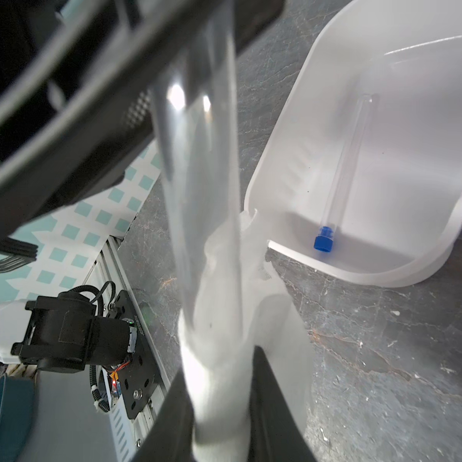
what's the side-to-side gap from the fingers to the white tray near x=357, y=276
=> From here, 0.085m right.
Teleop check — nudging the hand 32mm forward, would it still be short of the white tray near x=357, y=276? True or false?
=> true
